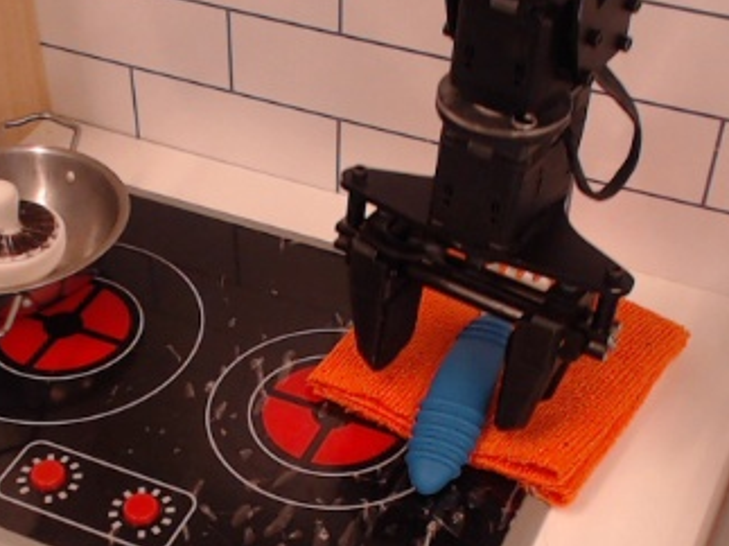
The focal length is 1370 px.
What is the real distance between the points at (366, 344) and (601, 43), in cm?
13.2
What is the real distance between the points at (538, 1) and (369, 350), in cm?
14.1
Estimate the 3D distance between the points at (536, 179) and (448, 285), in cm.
5.0
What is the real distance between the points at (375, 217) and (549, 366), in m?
0.077
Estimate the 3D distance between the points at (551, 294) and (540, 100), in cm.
6.4
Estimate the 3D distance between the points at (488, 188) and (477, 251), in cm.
2.2
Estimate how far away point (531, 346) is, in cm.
43.2
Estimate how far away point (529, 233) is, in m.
0.433
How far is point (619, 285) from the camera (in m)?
0.415
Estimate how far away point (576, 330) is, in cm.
43.0
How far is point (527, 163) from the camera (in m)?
0.405
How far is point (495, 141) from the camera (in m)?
0.394
